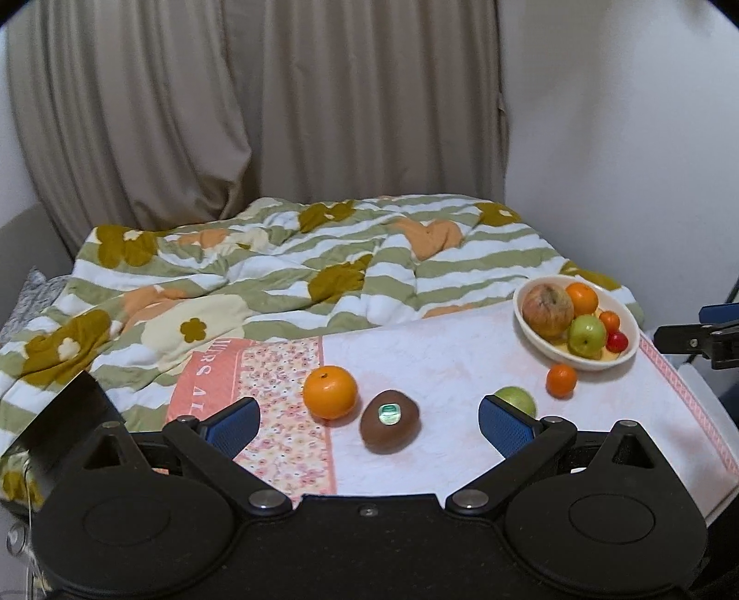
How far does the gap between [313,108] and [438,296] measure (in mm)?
961

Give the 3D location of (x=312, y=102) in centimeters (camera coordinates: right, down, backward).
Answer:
(-22.7, -88.5, -117.3)

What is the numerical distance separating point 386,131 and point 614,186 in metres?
0.94

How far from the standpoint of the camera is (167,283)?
0.87 metres

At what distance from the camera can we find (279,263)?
3.077 ft

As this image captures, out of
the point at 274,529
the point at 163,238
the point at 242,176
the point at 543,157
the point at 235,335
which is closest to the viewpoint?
the point at 274,529

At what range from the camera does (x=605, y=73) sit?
2.056ft

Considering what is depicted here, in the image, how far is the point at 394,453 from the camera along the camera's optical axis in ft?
1.06

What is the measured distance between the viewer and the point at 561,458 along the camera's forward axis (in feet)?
0.28

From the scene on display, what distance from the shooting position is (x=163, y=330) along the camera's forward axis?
0.72 m

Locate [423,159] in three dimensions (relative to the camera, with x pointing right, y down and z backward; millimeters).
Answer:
(244, -731, -1412)

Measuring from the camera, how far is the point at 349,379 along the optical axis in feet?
1.15

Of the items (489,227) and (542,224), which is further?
(542,224)

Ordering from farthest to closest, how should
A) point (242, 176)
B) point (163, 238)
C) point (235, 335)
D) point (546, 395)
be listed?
point (242, 176), point (163, 238), point (235, 335), point (546, 395)

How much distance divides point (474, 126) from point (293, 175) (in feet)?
2.73

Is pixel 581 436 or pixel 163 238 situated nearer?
pixel 581 436

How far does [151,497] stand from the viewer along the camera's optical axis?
5.3cm

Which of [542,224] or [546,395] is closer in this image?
[546,395]

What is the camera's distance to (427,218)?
1.18 m

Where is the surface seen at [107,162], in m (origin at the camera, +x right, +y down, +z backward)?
(-1.090, -0.663, -1.008)

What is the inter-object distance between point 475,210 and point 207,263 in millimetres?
931

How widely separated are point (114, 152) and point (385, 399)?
1440 millimetres

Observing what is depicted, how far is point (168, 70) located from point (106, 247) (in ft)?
2.28
